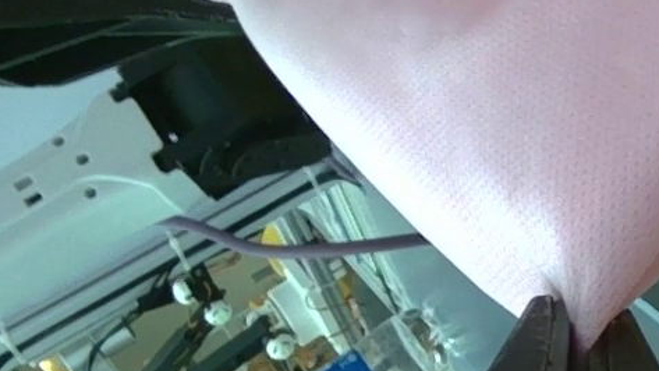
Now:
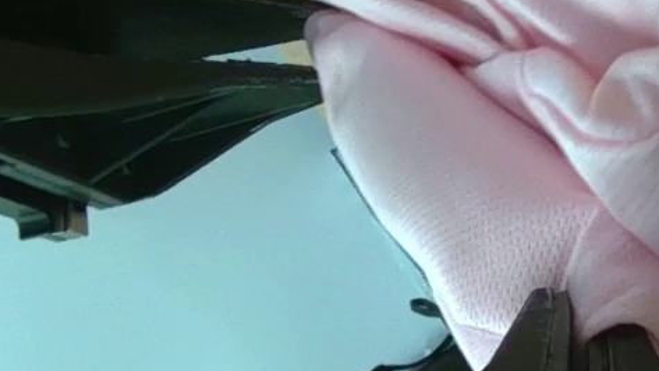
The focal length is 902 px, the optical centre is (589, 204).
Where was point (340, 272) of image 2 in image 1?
hidden
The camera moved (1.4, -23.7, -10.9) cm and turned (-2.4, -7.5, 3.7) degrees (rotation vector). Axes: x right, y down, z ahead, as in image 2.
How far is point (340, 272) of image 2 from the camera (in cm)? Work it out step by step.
Match in image 1: hidden, so can't triangulate
Estimated depth ~ 93.7 cm
